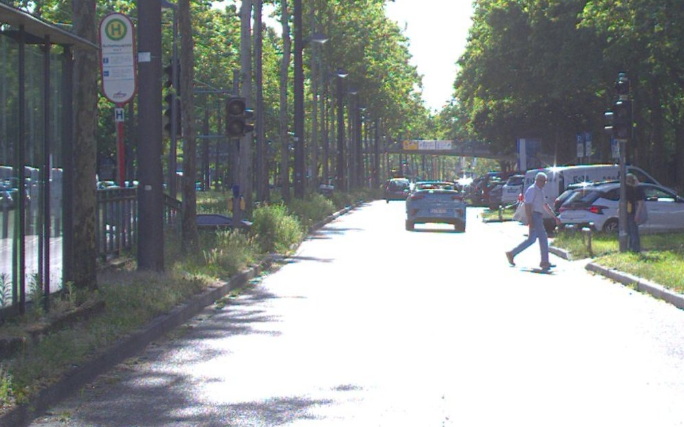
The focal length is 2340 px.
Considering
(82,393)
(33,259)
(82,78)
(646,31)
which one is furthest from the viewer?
(646,31)

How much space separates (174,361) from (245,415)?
4103 mm

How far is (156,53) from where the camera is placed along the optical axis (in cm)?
3586

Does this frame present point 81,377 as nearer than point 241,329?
Yes

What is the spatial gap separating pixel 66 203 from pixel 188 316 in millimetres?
2973

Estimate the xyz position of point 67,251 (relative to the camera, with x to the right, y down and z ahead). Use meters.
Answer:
(-2.34, 0.32, 20.12)

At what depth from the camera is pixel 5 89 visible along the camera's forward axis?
1729cm

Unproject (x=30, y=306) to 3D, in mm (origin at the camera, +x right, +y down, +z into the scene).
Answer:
(-2453, 728, 18592)

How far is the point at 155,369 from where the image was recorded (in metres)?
18.1

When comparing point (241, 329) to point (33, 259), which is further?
point (241, 329)

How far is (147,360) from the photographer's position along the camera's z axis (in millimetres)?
18658

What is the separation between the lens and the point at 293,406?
15.4 metres

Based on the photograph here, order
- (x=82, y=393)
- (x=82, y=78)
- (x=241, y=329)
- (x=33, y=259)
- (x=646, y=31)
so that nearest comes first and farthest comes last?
1. (x=82, y=393)
2. (x=33, y=259)
3. (x=82, y=78)
4. (x=241, y=329)
5. (x=646, y=31)

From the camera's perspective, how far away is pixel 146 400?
1570cm

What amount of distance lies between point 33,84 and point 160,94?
1129cm

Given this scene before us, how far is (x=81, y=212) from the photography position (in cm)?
2090

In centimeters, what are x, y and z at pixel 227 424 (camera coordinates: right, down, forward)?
(-70, 128, 1433)

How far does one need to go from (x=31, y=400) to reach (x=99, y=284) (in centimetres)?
939

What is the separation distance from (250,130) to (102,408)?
29271mm

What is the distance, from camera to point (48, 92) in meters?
19.0

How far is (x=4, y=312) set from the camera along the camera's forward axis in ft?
56.7

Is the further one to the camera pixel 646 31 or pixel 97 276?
pixel 646 31

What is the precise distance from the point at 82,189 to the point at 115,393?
17.1 ft
